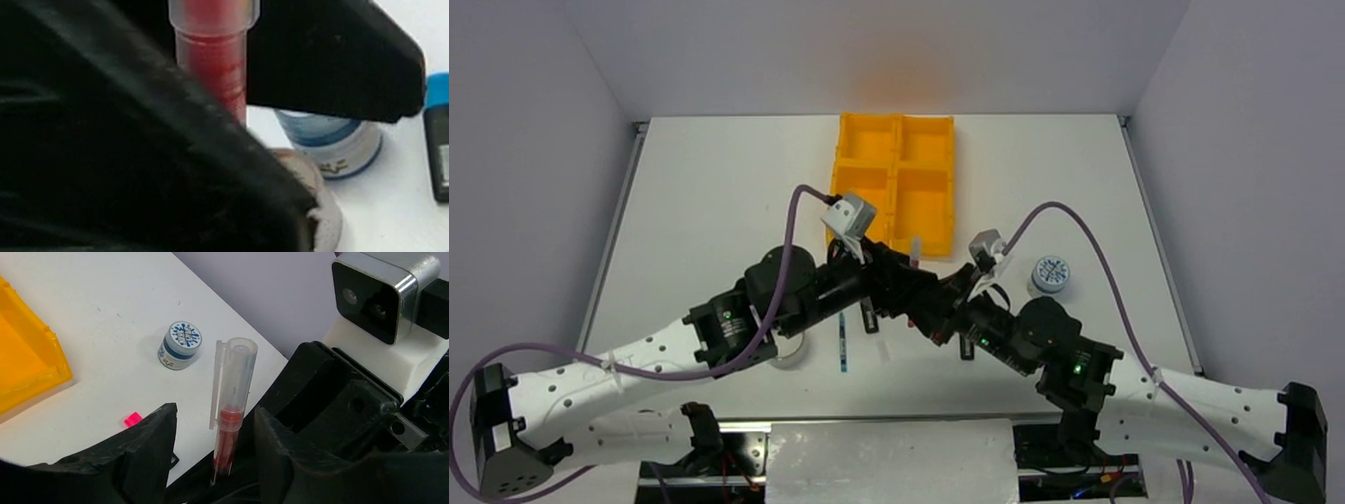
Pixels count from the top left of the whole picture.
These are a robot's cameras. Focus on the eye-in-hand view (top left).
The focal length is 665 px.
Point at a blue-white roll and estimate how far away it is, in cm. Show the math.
Position in the image: (334, 143)
Edge pixels: (291, 143), (377, 154)
Span in pixels = sqrt((377 - 291)^2 + (154 - 143)^2) = 87 px
Actual span ≈ 6.4 cm
Distance from the camera = focal length * actual span / span in pixels = 665 * 6.4 / 87 = 48.9 cm
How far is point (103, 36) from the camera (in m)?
0.077
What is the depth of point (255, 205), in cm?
7.6
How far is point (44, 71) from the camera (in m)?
0.079
